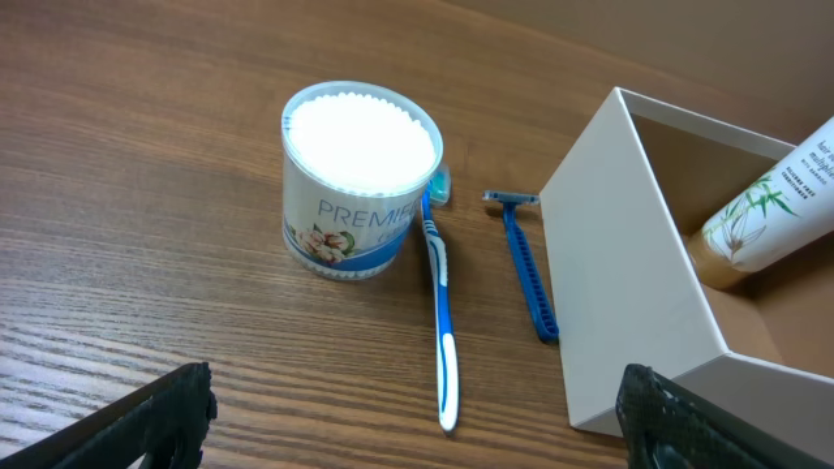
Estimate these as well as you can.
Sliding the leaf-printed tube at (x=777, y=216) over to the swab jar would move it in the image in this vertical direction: up.
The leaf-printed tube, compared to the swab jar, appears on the right side in the image.
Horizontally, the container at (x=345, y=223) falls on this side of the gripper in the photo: left
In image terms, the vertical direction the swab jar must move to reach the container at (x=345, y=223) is down.
